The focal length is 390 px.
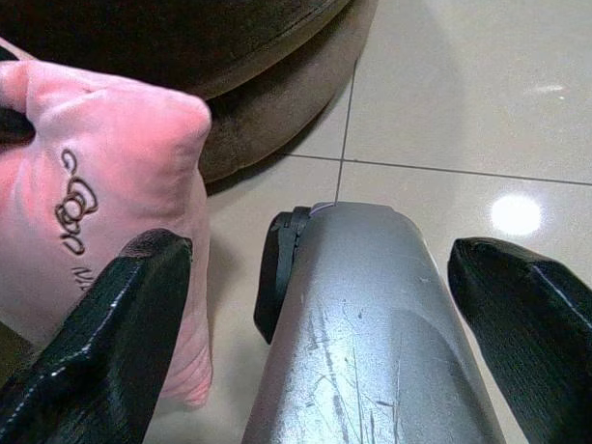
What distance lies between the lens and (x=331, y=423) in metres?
0.09

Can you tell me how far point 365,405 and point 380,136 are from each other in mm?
517

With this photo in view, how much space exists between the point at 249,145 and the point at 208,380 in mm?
271

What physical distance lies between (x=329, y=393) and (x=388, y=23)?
718mm

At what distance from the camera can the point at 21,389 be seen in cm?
5.3

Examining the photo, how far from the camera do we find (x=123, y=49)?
285 mm

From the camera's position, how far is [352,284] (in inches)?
4.95

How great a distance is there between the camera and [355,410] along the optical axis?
9.0 centimetres

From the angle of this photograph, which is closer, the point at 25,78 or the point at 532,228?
the point at 25,78

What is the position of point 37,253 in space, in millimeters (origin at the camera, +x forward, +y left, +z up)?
(225, 151, -18)

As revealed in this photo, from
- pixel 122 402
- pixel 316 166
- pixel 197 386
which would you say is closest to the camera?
pixel 122 402

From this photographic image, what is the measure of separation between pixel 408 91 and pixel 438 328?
56.4 cm

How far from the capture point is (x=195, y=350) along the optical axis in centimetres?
33.9

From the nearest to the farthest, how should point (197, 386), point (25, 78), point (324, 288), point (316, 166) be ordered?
point (324, 288)
point (25, 78)
point (197, 386)
point (316, 166)

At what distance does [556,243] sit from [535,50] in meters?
0.34

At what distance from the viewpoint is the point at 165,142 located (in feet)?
0.63

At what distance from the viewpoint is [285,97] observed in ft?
1.49

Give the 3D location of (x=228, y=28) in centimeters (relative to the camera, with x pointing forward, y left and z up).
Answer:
(31.7, 5.6, 15.9)

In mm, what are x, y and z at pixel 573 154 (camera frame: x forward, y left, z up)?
(532, -376, 91)

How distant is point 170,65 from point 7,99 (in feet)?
0.46

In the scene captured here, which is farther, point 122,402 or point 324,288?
point 324,288

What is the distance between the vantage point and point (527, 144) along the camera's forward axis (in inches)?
21.45

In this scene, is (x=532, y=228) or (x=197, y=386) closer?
(x=197, y=386)
